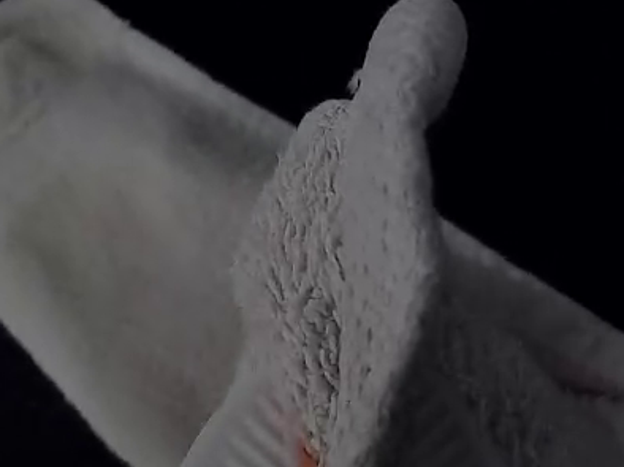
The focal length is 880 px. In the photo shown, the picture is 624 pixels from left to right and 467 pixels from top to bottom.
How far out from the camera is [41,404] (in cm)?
27.6

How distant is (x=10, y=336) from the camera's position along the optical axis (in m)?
0.289

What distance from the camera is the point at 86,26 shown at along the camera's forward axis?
262 millimetres

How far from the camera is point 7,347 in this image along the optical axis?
0.945 ft

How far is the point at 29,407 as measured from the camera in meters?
0.278
